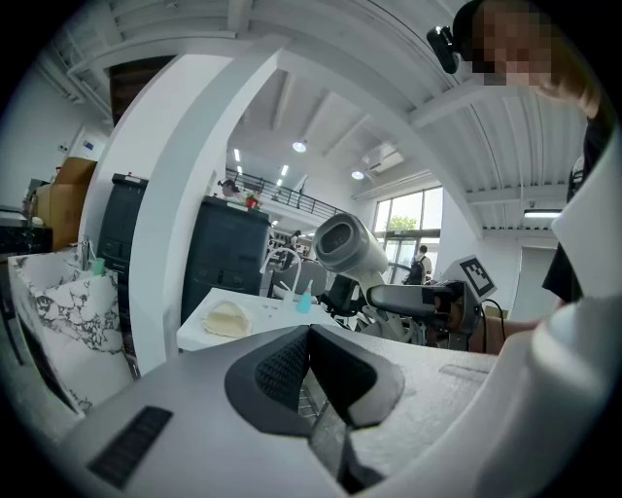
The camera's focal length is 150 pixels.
- how far between the point at 214,242 and the point at 262,161
Give it in inches. Just the number.
= 237.6
- how far between the point at 349,150 and the point at 313,279
Give it in inches. Just the number.
= 242.2
- how far between the point at 389,136 and the point at 251,353
Give it in inches. Just the number.
= 240.0
- Is the point at 389,136 in excess of 110 inches from the lens?
= Yes
